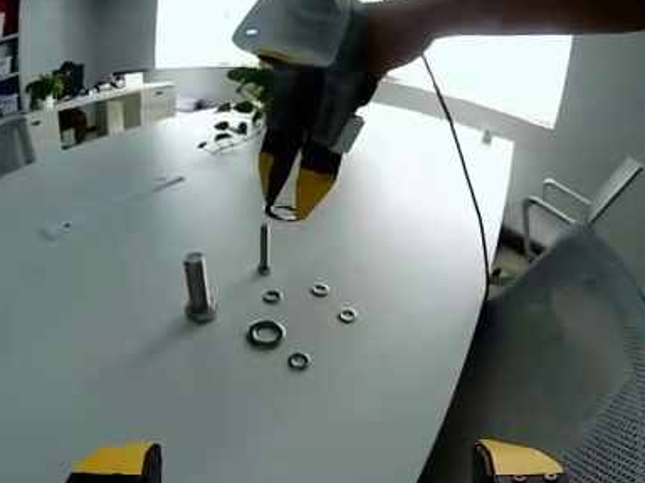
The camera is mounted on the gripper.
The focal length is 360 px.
<question>Farther one, pixel (241, 34) or the small bolt located at (266, 247)?</question>
<answer>The small bolt located at (266, 247)</answer>
<question>Farther one, pixel (125, 284) or pixel (568, 334)?</question>
<answer>Pixel (125, 284)</answer>
<question>Farther one, pixel (220, 327) or pixel (246, 141)?</question>
<answer>Pixel (246, 141)</answer>
<question>Farther one, pixel (78, 319) or pixel (545, 124)?</question>
<answer>Pixel (545, 124)</answer>
<question>What is the Euclidean distance between pixel (78, 319) and the small bolt located at (266, 247) (cm)?</question>
<answer>~22.1 cm</answer>
<question>How far does pixel (241, 34) sit from pixel (125, 284) (cm)?</question>
<answer>~29.2 cm</answer>
<question>how far apart pixel (545, 124) and pixel (220, 327)
[cm]</question>
<answer>~236.5 cm</answer>
<question>Can you estimate how far pixel (246, 141) is from pixel (568, 334) (cm)?</question>
<answer>~87.0 cm</answer>
